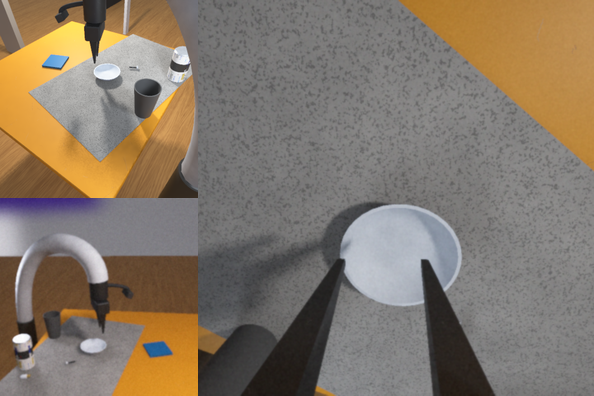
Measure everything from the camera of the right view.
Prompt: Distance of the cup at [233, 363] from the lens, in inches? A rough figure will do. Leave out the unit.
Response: 11

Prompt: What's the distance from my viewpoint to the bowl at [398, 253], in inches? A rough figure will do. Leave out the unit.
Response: 10

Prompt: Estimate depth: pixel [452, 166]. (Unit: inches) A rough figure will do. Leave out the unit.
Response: 9

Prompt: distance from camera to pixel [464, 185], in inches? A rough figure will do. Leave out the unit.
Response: 9

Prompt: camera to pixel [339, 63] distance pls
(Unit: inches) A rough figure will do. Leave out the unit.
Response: 8

